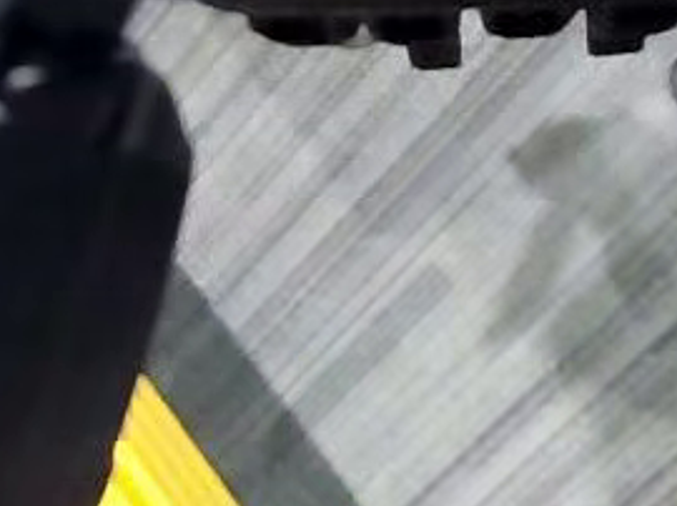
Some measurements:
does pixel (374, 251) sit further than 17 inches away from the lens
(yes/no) yes
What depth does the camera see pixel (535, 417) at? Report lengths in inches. about 25.3 inches
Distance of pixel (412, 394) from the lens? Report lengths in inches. about 27.0 inches
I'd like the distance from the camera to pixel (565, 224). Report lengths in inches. about 24.2 inches
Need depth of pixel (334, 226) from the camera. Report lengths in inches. about 27.5 inches
